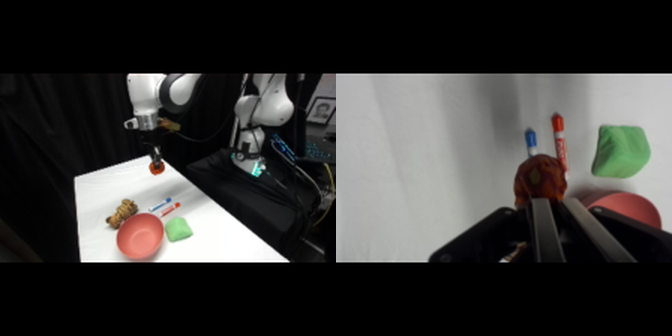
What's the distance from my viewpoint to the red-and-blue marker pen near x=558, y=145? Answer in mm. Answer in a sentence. From where the picture was taken, the red-and-blue marker pen near x=558, y=145 is about 334mm away.
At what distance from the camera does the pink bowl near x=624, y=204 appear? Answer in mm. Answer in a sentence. The z-distance from the camera to the pink bowl near x=624, y=204 is 366mm.
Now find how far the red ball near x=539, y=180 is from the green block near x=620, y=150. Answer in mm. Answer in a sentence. The direct distance between the green block near x=620, y=150 and the red ball near x=539, y=180 works out to 250mm.
